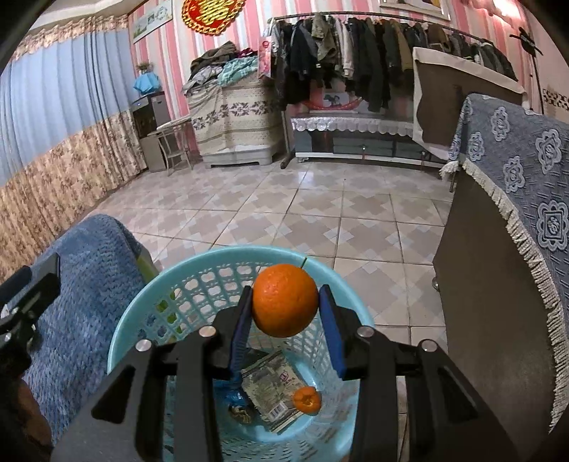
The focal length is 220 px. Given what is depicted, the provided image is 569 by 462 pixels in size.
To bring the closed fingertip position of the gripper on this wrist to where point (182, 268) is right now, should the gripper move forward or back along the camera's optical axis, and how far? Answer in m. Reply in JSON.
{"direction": "forward", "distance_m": 0.103}

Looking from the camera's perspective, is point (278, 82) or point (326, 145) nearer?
point (278, 82)

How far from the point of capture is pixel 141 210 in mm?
1552

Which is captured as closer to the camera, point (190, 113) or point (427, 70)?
point (427, 70)

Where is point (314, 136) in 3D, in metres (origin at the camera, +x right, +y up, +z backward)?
(0.244, 0.810, -1.697)

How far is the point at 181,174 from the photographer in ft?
6.853

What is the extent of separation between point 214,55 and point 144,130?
140.4 centimetres

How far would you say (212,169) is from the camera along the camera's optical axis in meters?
2.030

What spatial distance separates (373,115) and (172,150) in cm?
224.1

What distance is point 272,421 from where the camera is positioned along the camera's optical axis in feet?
0.785

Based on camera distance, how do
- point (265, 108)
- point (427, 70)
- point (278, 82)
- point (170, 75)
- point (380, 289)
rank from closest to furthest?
point (380, 289)
point (427, 70)
point (278, 82)
point (265, 108)
point (170, 75)

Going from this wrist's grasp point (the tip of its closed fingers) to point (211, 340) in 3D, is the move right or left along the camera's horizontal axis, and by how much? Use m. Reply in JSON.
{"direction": "left", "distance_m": 0.028}

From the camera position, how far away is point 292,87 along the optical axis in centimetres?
141.0

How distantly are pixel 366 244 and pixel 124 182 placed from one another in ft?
9.430

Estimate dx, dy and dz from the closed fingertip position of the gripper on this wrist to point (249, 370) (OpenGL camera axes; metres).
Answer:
(-0.055, -0.167, -0.148)

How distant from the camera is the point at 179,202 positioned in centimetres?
154.2

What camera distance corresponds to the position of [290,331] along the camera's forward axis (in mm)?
105

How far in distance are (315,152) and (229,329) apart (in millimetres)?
1867

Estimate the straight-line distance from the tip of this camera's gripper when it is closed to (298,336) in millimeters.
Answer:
208

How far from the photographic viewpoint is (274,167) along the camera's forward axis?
182.2 cm

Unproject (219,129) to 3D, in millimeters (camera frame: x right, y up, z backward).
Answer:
(-585, 923, -1728)

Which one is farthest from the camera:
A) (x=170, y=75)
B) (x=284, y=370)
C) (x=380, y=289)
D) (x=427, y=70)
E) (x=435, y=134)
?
(x=170, y=75)

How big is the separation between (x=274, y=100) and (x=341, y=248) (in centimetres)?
141.9

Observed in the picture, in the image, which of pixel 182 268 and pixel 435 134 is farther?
pixel 435 134

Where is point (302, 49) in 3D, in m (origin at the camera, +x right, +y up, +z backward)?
(0.121, 1.323, -1.167)

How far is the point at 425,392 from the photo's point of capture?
0.042 m

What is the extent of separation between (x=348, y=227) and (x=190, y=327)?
935mm
